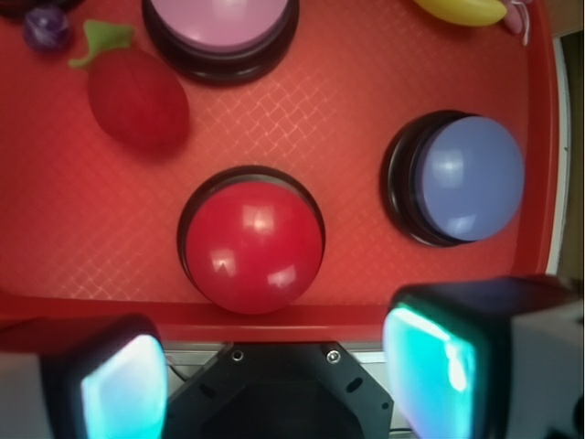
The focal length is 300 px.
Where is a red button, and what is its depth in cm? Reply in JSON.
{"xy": [254, 240], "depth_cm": 14.7}
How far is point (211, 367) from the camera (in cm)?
17.8
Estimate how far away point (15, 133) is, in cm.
16.1
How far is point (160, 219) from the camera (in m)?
0.18
